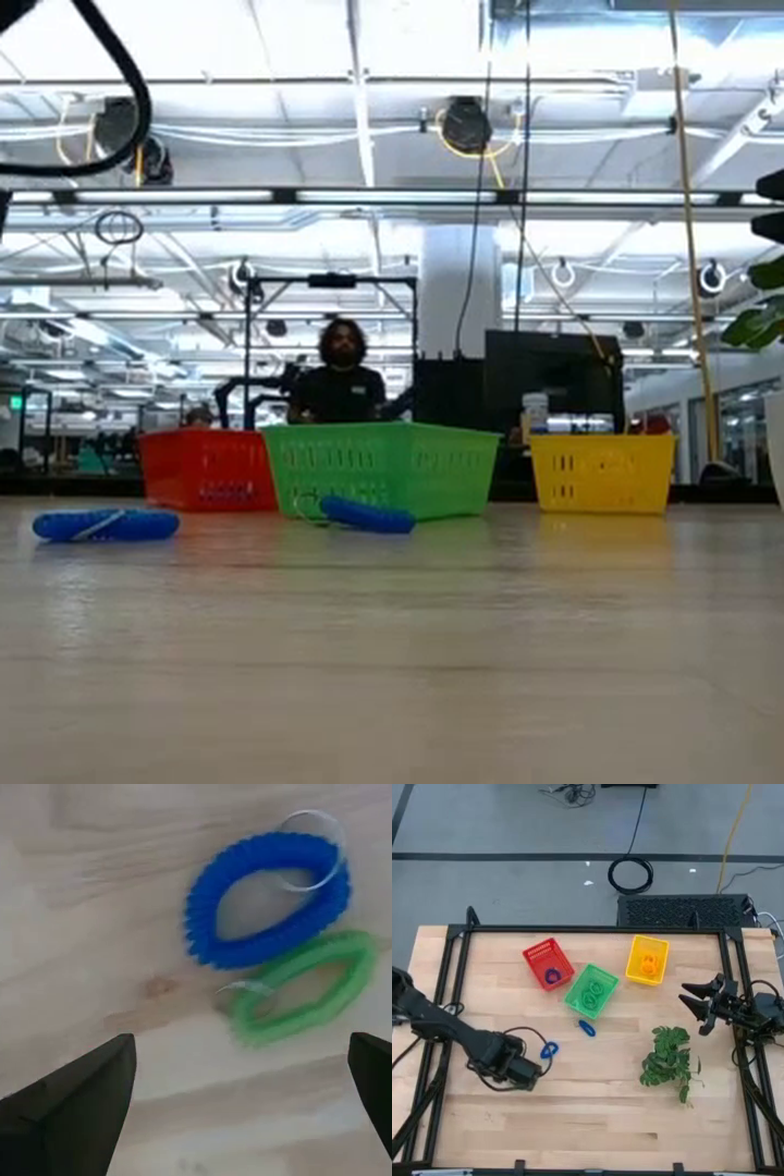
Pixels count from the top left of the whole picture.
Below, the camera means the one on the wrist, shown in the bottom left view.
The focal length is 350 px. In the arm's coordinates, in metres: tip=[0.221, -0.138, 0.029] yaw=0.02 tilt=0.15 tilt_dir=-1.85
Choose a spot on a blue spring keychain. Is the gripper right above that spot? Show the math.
Blue spring keychain: pixel (268, 898)
Where the gripper would land: (235, 990)
Offset right in the image: about 0.011 m
Offset up in the image: about 0.036 m
Image right, in the arm's axes = (cos(yaw), sin(yaw)) = (cos(0.02), sin(0.02)) = (1.000, 0.020)
Image up, in the arm's axes = (-sin(yaw), cos(yaw)) = (-0.020, 1.000)
Move = offset right * image right + offset up * image up = 0.011 * (1.000, 0.020) + 0.036 * (-0.020, 1.000) = (0.010, 0.036) m
New position = tip + move = (0.221, -0.138) + (0.010, 0.036) = (0.231, -0.102) m
Length of the move = sqrt(0.010^2 + 0.036^2) = 0.037 m
Lined up (within 0.02 m)? 0.037 >= 0.02, so no
